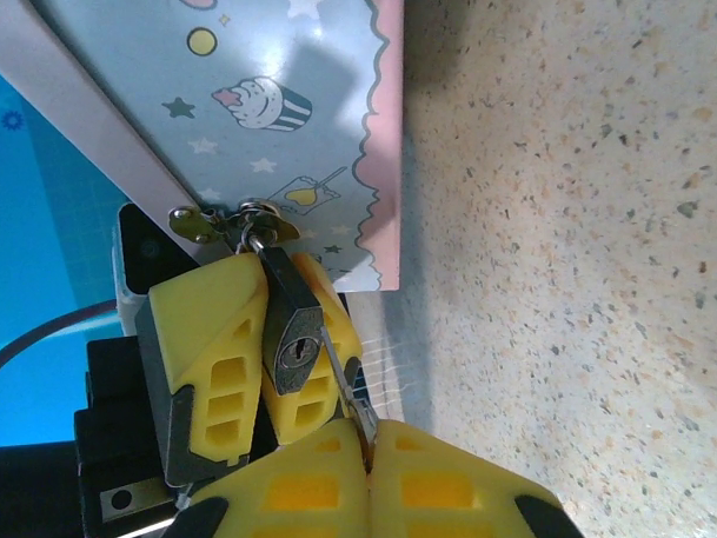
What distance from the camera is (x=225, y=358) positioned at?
12.1cm

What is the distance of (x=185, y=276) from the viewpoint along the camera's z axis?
130 mm

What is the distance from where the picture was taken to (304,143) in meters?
0.111

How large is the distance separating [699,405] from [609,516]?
0.209ft

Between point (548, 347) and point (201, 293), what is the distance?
0.365 ft

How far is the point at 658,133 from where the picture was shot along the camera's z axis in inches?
3.58

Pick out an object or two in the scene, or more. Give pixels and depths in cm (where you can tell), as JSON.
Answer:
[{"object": "key", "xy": [352, 400]}, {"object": "padlock", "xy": [293, 331], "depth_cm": 11.8}]

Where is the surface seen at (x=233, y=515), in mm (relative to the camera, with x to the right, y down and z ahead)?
(-16, 32, 60)

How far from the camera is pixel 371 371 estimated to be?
61.3cm

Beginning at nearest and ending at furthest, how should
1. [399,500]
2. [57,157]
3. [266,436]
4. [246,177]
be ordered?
[399,500] → [246,177] → [266,436] → [57,157]

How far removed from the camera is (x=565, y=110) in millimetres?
116

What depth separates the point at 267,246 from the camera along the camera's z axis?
0.458 feet

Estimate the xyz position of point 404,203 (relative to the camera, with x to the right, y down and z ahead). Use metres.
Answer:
(0.028, -0.039, 0.277)

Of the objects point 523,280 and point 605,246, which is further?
point 523,280

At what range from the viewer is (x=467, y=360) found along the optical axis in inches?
9.18

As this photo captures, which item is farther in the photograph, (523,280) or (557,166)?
(523,280)

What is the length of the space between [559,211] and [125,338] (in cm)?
16.1

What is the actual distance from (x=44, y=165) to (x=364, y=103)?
777mm
